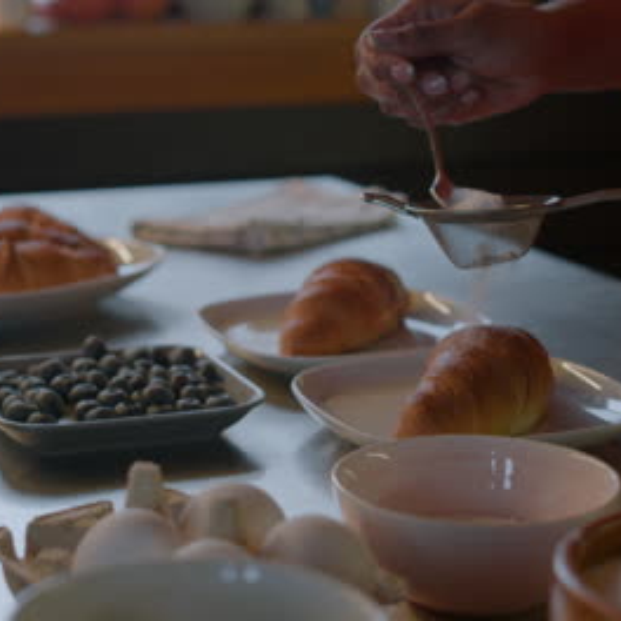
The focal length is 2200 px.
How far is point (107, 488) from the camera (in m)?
1.19
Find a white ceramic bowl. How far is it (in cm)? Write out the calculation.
Location: (471, 513)
Endpoints: (344, 513), (608, 509)
Size in the image = √((608 - 344)² + (513 - 509)²) = 264 px
Actual size ≈ 12.7 cm
Depth = focal length · actual size / size in the image = 2200 · 12.7 / 264 = 105.8 cm
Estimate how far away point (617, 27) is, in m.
1.67
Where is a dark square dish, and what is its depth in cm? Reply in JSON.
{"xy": [111, 426], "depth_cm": 121.3}
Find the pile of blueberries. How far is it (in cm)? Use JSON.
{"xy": [109, 384], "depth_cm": 128.5}
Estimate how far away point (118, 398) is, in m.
1.26
